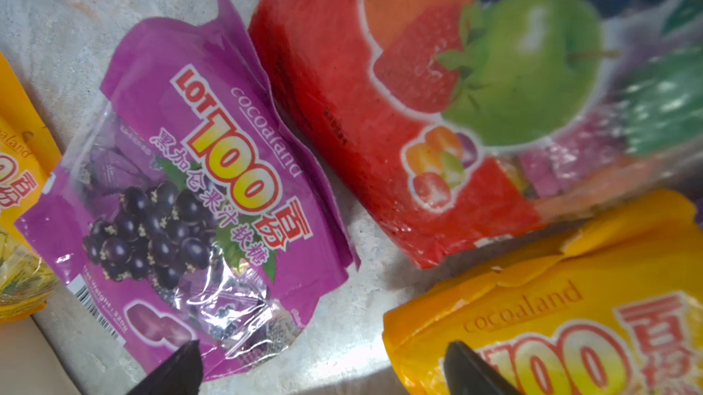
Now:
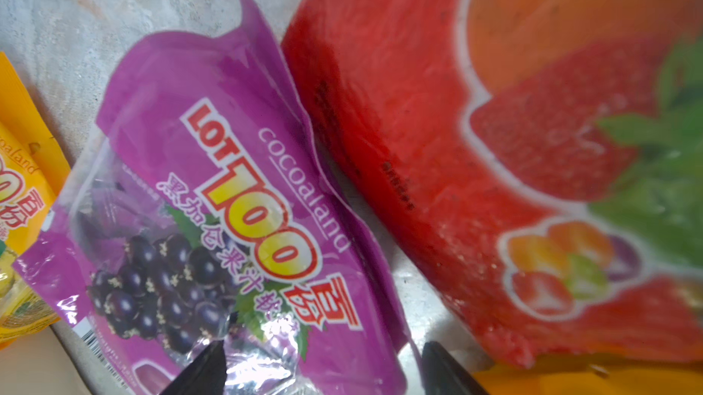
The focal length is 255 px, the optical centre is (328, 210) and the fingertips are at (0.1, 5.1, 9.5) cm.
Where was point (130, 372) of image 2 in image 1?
[122, 316]
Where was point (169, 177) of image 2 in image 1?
[160, 131]
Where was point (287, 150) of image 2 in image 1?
[253, 103]
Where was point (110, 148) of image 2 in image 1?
[111, 110]
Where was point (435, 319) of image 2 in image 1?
[387, 261]
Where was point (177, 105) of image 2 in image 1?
[168, 72]
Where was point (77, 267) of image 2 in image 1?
[74, 225]
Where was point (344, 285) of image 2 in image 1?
[299, 205]
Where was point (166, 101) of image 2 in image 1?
[159, 69]
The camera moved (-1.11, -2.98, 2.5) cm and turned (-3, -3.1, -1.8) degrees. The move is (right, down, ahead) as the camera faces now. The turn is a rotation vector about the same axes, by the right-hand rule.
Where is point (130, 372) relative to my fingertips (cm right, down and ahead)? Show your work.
Match in image 1: (122, 316)
Lens distortion: small
With the camera's turn undone = (122, 316) rotated by (3, 3.1, 1.8) degrees = (145, 291)
Shift in y = 291 − 372 = -81 px
Pixels from centre = 291 − 210 = 81 px
Depth = (focal length × move down − pixels from centre × move ahead) ÷ shift = (255 × (-2.98) − 81 × 2.5) ÷ (-81) = (-759.9 − 202.5) ÷ (-81) = -962.4 ÷ (-81) = 11.9 cm
Right of the camera ≈ -9.2 cm
Down from the camera ≈ 7.1 cm
Offset = (right, down, depth) − fingertips = (-9.2, 7.1, 11.9) − (0.1, 5.1, 9.5) = (-9.3, 2.0, 2.4) cm
If I closed now, would that point be between the fingertips? no
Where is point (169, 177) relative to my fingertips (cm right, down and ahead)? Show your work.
Match in image 1: (160, 131)
Lens distortion: small
With the camera's turn undone = (160, 131) rotated by (3, 3.1, 1.8) degrees = (179, 114)
Shift in y = 114 − 177 = -63 px
Pixels from centre = 114 − 210 = -96 px
Depth = (focal length × move down − pixels from centre × move ahead) ÷ shift = (255 × (-2.98) − (-96) × 2.5) ÷ (-63) = (-759.9 − (-240)) ÷ (-63) = -519.9 ÷ (-63) = 8.3 cm
Right of the camera = (x − centre x) × depth ÷ focal length = (169 − 328) × 8.3 ÷ 255 = -5.2 cm
Down from the camera = (y − centre y) × depth ÷ focal length = (177 − 210) × 8.3 ÷ 255 = -1.1 cm
Offset = (right, down, depth) − fingertips = (-5.2, -1.1, 8.3) − (0.1, 5.1, 9.5) = (-5.3, -6.2, -1.2) cm
If I closed now, would that point be between the fingertips? no
